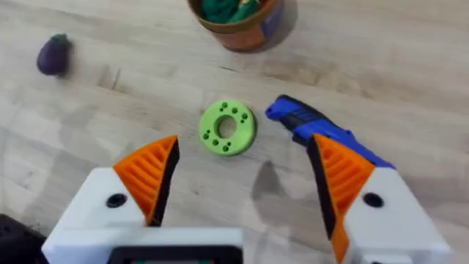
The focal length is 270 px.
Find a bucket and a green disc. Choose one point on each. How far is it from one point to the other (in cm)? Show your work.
Bucket: pixel (243, 35), depth ≈ 38.9 cm
Green disc: pixel (225, 147), depth ≈ 41.3 cm
Difference across the image ≈ 16.6 cm
Depth difference = 41.3 − 38.9 = 2.4 cm
Distance = √(difference across the image² + depth difference²) = √(16.6² + 2.4²) = 16.8 cm
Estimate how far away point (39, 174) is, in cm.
51.8
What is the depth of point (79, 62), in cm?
55.0
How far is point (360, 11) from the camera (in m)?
0.42
